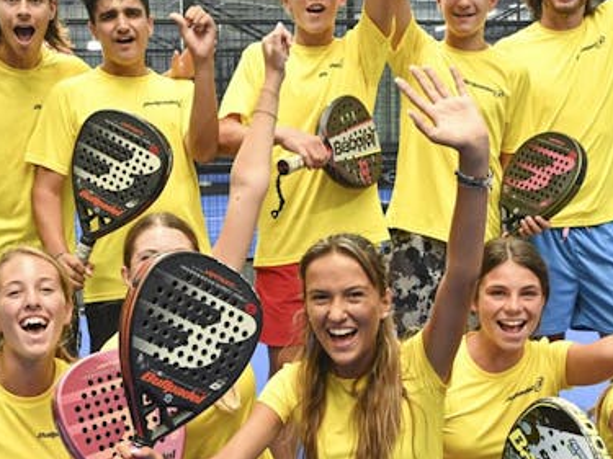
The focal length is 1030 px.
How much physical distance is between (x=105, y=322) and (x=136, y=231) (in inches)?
22.3

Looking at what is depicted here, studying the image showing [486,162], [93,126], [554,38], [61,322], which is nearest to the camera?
[486,162]

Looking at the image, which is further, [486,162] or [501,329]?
[501,329]

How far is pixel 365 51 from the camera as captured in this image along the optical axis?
3614 mm

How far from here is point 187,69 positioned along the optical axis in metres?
3.98

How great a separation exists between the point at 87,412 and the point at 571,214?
2113 millimetres

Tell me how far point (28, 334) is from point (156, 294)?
68 cm

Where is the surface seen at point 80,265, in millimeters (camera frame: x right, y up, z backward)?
(-699, -112, -3132)

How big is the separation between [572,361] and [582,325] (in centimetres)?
94

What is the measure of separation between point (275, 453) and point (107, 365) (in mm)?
1146

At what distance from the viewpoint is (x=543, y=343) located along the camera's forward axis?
9.82 feet

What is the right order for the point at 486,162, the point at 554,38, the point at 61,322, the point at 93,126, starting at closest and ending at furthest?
the point at 486,162 → the point at 61,322 → the point at 93,126 → the point at 554,38

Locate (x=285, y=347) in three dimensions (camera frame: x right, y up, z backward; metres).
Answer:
(-0.08, -0.43, -3.71)

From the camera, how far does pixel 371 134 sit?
3570 mm

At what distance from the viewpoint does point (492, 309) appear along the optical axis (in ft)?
9.33

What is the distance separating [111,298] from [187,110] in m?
0.70

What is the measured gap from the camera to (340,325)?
97.2 inches

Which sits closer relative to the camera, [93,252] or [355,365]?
[355,365]

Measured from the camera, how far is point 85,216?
3.24 m

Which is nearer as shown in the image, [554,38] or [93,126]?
[93,126]

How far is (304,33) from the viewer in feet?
12.1

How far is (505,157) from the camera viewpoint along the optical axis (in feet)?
12.5

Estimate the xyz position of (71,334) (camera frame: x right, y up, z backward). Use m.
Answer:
(-0.80, -0.36, -3.42)
